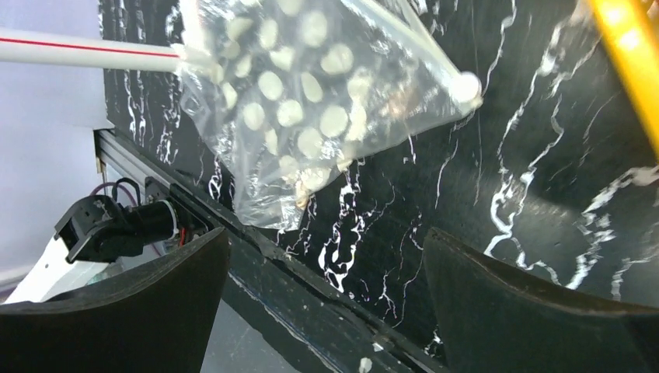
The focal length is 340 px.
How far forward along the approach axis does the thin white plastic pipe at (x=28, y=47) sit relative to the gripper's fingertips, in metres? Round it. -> 0.18 metres
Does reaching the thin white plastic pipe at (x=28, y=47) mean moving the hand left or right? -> Left
